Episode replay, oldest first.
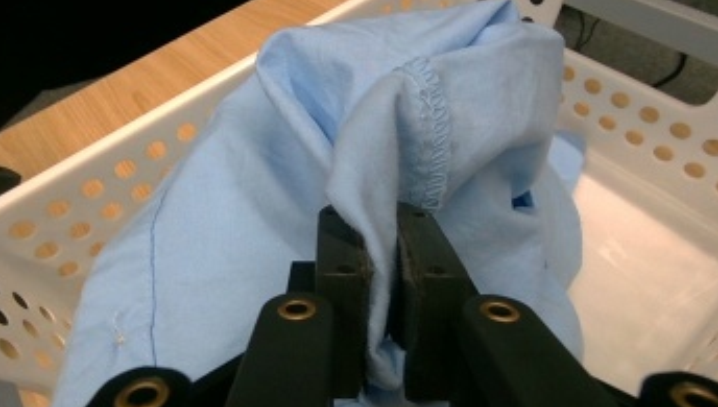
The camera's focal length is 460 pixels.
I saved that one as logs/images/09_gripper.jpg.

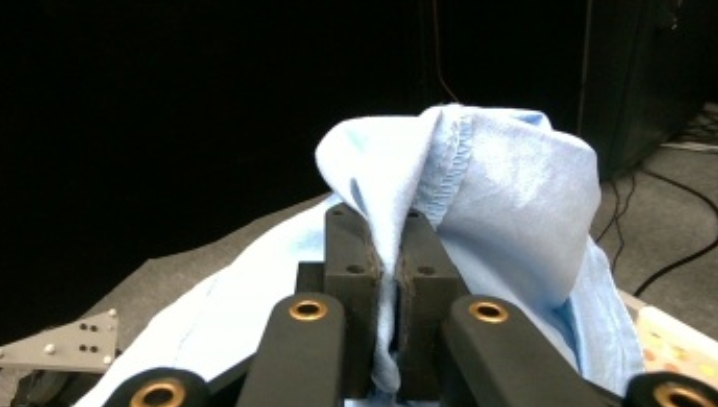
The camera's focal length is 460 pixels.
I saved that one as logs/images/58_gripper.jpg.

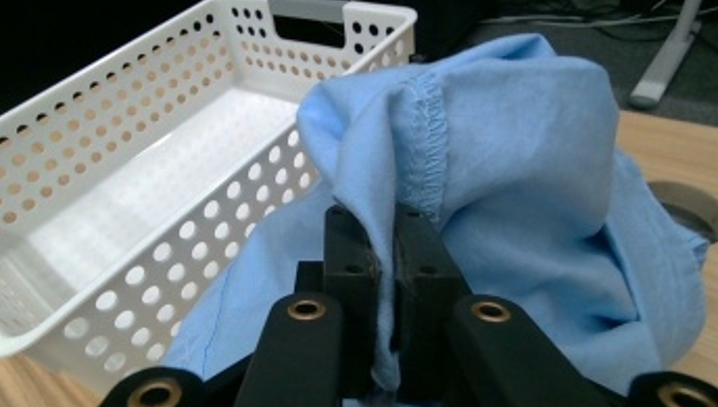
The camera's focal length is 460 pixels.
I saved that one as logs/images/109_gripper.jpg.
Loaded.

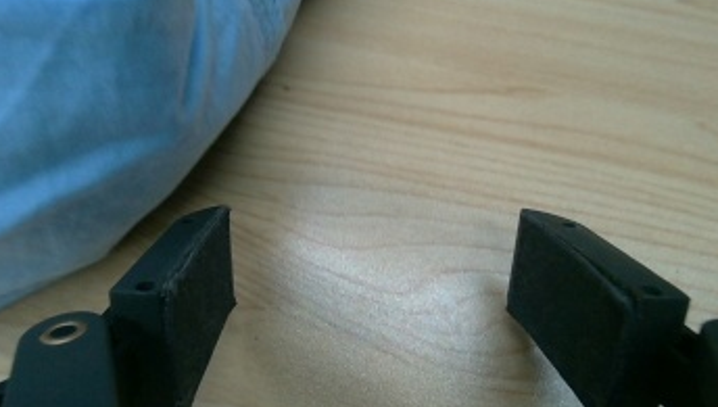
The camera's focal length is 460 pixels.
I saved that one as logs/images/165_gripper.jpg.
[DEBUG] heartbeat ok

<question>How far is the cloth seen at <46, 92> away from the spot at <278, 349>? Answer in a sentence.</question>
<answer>The distance from the cloth seen at <46, 92> to the spot at <278, 349> is 7 centimeters.</answer>
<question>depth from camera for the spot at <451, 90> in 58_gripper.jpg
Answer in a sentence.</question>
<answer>Relative to the camera, the spot at <451, 90> in 58_gripper.jpg sits at a depth of 145 centimeters.</answer>
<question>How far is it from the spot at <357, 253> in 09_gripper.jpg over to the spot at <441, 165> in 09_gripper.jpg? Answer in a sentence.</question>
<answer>The real-world distance between the spot at <357, 253> in 09_gripper.jpg and the spot at <441, 165> in 09_gripper.jpg is approximately 3 centimeters.</answer>
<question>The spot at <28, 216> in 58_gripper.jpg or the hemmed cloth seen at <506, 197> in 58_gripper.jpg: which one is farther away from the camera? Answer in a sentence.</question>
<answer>Given the spot at <28, 216> in 58_gripper.jpg and the hemmed cloth seen at <506, 197> in 58_gripper.jpg, the farther one from the lens is the spot at <28, 216> in 58_gripper.jpg.</answer>
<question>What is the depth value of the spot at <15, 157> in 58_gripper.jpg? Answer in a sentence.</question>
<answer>The distance between the lens and the spot at <15, 157> in 58_gripper.jpg is 97 centimeters.</answer>
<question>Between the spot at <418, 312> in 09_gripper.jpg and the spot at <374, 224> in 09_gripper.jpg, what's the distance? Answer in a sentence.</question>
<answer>The actual distance between the spot at <418, 312> in 09_gripper.jpg and the spot at <374, 224> in 09_gripper.jpg is close to 2 centimeters.</answer>
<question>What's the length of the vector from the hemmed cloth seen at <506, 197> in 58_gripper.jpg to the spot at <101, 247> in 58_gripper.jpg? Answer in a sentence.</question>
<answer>From the hemmed cloth seen at <506, 197> in 58_gripper.jpg to the spot at <101, 247> in 58_gripper.jpg it is 128 centimeters.</answer>
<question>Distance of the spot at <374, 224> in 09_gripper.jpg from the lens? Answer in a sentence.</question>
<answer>The spot at <374, 224> in 09_gripper.jpg appears at a camera distance of 9 centimeters.</answer>
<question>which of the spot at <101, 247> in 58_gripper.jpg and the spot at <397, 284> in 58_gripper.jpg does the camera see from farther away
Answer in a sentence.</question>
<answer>Comparing the spot at <101, 247> in 58_gripper.jpg with the spot at <397, 284> in 58_gripper.jpg, the object at greater depth is the spot at <101, 247> in 58_gripper.jpg.</answer>
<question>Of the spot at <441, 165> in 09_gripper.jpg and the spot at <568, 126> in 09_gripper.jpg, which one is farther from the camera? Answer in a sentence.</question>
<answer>Looking at the spot at <568, 126> in 09_gripper.jpg and the spot at <441, 165> in 09_gripper.jpg, the one further back is the spot at <568, 126> in 09_gripper.jpg.</answer>
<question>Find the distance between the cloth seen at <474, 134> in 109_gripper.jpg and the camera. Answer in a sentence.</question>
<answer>The depth of the cloth seen at <474, 134> in 109_gripper.jpg is 11 centimeters.</answer>
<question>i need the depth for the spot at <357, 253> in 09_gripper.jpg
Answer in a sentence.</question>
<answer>The camera sees the spot at <357, 253> in 09_gripper.jpg at a depth of 8 centimeters.</answer>
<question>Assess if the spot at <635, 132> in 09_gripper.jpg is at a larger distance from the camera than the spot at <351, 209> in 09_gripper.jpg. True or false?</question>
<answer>true</answer>
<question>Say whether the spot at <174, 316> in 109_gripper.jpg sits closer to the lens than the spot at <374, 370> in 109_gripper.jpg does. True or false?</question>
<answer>false</answer>
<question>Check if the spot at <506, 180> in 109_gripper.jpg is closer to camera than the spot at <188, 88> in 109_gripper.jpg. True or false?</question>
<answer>true</answer>
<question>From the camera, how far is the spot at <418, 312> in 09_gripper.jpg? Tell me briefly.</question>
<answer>The spot at <418, 312> in 09_gripper.jpg sits 7 centimeters from the camera.</answer>
